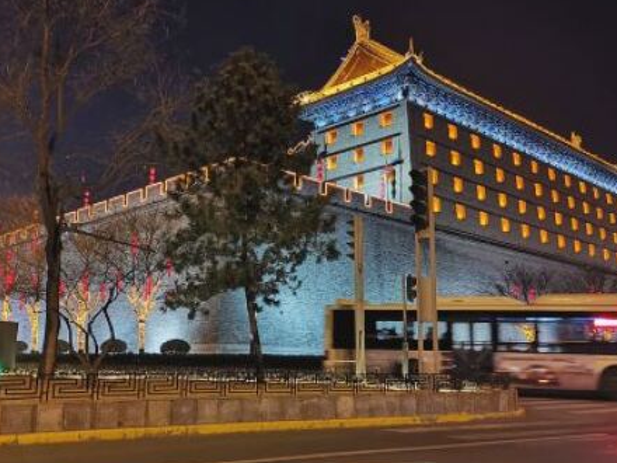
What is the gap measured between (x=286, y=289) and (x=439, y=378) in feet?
81.3

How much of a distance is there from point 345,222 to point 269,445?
37.1 metres

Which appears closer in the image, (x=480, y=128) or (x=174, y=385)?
(x=174, y=385)

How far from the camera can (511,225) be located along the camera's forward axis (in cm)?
7505

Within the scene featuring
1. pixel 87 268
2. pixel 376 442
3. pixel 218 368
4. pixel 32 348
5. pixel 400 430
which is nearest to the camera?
pixel 376 442

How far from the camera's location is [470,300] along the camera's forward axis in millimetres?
27525

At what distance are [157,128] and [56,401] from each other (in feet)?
26.6

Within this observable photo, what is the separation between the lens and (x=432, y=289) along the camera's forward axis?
56.6ft

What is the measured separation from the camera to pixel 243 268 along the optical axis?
25186 millimetres

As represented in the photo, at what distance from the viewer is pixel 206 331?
41.1 m

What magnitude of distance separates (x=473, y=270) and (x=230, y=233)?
42541 millimetres

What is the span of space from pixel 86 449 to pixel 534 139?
252 feet

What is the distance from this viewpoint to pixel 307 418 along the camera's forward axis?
15206 mm

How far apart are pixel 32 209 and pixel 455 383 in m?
27.3

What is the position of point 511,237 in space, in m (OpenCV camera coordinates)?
(19.76, 0.63, 74.01)

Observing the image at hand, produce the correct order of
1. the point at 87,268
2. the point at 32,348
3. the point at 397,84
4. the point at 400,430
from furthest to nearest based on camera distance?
the point at 397,84 → the point at 32,348 → the point at 87,268 → the point at 400,430

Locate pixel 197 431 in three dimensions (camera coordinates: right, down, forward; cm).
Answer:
(-205, 368, 1346)

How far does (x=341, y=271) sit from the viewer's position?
4789cm

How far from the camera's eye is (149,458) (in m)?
10.1

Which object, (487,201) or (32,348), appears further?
(487,201)

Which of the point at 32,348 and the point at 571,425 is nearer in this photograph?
the point at 571,425

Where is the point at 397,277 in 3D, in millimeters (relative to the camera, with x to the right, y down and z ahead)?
(6507, 3352, 54892)

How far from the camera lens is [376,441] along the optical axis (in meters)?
12.8
